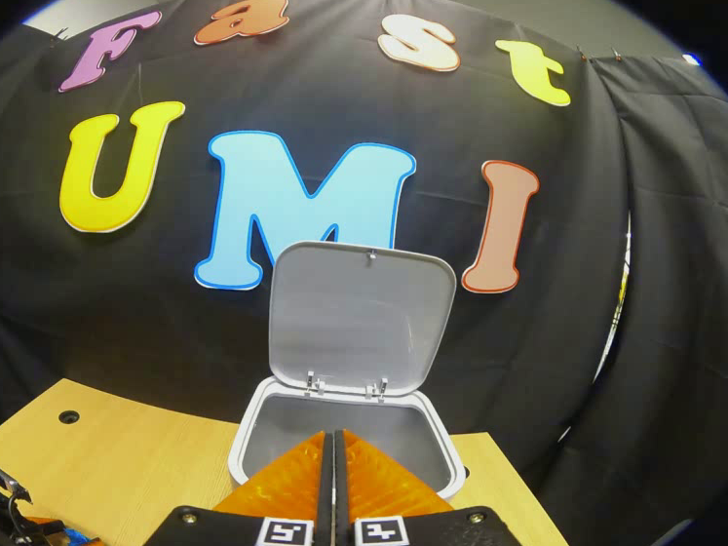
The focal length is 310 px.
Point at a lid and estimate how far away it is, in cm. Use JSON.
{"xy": [358, 295], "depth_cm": 31.7}
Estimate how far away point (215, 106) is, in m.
0.431
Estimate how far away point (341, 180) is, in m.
0.467
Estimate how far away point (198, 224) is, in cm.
48.1
